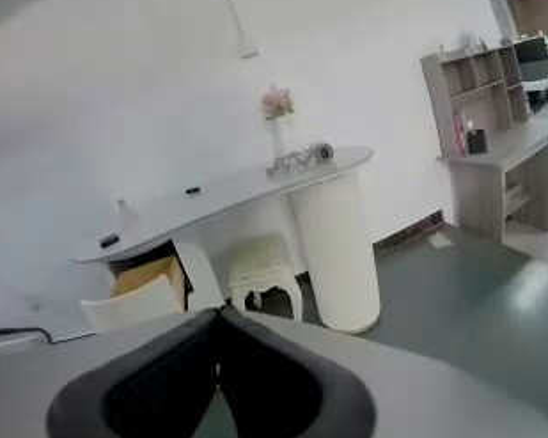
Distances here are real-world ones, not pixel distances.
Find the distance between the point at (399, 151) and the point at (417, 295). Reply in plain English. Measured in 3D, the distance from the point at (399, 151) to the point at (417, 295) is 0.78 m.
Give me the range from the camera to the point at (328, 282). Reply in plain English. Measured from the camera, the point at (328, 282) is 1.10 m away.
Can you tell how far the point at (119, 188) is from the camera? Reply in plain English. From the viewpoint of this photo, the point at (119, 188) is 1.19 m away.
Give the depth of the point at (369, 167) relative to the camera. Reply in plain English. As far as I can tell, the point at (369, 167) is 1.47 m from the camera.
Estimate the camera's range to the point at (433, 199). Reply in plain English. The depth of the point at (433, 199) is 1.65 m.
